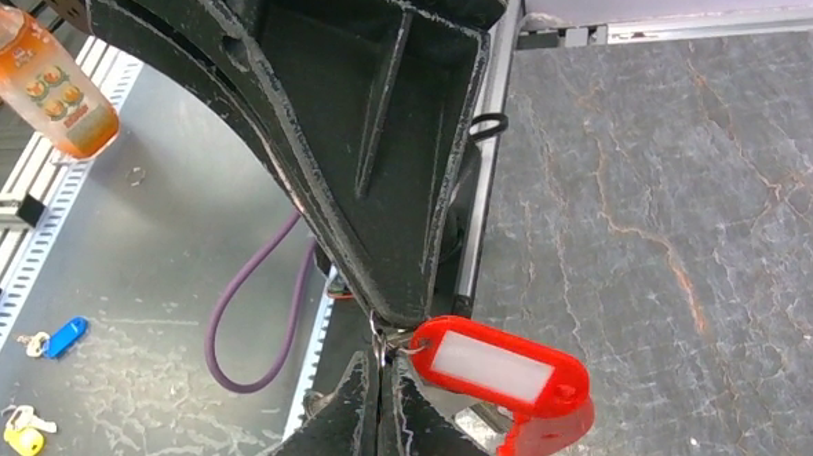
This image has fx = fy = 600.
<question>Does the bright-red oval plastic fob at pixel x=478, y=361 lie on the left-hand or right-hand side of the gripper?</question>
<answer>right</answer>
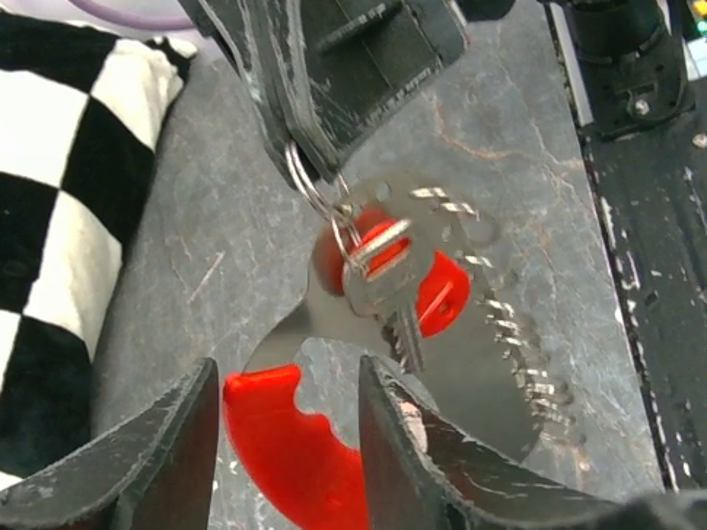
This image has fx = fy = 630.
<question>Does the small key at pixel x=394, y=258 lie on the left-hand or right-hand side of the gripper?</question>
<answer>right</answer>
